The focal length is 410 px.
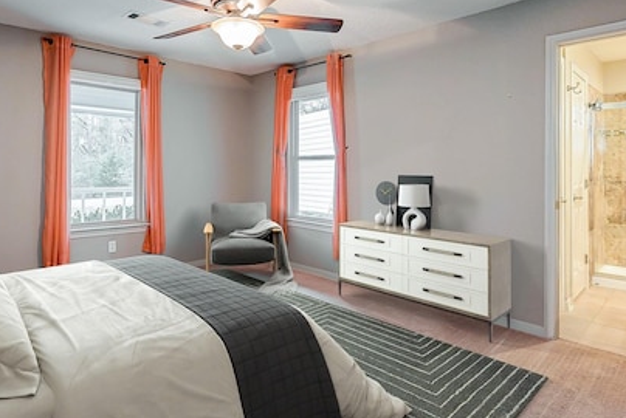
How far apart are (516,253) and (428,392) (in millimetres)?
1481

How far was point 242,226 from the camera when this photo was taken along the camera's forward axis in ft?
15.7

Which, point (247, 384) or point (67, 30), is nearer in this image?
point (247, 384)

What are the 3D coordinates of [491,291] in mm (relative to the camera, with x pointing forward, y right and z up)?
(3095, 1264, -567)

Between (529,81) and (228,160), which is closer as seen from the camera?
(529,81)

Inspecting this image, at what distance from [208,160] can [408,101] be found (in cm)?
256

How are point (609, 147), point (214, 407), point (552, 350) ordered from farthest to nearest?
point (609, 147) > point (552, 350) > point (214, 407)

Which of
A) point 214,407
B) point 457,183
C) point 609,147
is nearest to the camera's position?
point 214,407

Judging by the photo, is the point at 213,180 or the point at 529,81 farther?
the point at 213,180

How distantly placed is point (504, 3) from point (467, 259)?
1995mm

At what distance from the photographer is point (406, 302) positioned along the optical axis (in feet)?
12.9

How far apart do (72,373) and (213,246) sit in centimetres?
284

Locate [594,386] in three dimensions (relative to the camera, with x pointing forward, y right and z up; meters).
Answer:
(2.58, 1.60, -0.99)

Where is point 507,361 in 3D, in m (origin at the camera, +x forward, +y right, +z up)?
(2.85, 1.24, -0.96)

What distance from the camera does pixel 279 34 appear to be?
3803 mm

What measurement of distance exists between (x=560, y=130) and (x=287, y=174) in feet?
9.77

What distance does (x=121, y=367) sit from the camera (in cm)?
149

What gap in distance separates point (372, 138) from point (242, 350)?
2943mm

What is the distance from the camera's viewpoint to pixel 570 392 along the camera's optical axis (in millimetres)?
2503

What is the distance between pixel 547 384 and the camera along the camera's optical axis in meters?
2.58

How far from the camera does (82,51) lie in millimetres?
3910

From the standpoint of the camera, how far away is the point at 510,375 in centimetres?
266

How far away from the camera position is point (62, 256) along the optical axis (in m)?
3.83
